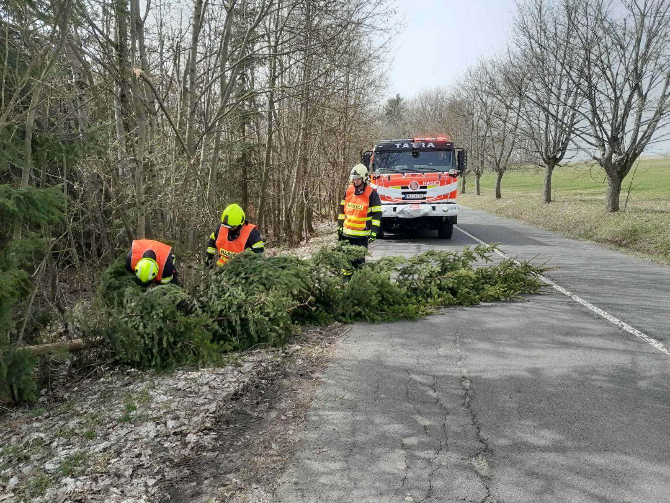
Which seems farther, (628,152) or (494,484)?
(628,152)

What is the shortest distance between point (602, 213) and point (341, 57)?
13629mm

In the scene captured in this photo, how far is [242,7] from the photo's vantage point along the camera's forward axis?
1051 centimetres

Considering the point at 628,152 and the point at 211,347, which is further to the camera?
the point at 628,152

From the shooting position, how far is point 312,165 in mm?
21922

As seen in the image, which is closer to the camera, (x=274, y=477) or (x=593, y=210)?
(x=274, y=477)

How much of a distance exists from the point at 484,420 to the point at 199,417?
91.3 inches

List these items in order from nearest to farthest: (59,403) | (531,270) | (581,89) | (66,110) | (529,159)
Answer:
(59,403) < (66,110) < (531,270) < (581,89) < (529,159)

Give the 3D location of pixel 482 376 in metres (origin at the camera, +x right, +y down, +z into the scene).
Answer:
(1.45, 1.23, 4.91)

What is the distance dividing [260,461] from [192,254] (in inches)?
186

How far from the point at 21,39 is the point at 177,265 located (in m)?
3.74

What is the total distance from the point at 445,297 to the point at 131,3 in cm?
607

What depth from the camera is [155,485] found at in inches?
127

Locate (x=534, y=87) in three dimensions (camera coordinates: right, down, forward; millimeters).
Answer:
(8298, -6815, 20781)

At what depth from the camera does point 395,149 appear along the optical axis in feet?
50.0

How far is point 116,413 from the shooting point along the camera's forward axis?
4234 millimetres

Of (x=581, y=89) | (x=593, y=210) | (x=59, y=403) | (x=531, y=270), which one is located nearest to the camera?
(x=59, y=403)

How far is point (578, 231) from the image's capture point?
18125 mm

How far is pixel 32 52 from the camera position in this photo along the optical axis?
16.8ft

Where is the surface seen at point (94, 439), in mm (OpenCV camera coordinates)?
(-1839, 1430, 3805)

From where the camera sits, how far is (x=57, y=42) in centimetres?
500

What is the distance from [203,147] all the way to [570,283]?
23.2 ft

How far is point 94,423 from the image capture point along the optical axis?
13.4 feet
